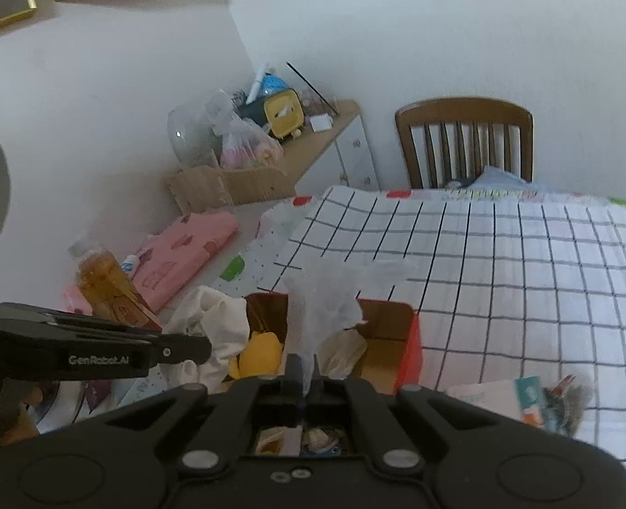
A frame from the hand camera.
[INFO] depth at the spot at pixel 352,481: 49 millimeters
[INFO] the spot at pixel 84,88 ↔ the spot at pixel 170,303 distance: 564 millimeters
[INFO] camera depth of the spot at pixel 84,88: 588 millimeters
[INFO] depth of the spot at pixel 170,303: 503 millimeters
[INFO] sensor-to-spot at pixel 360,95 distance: 1095 millimeters
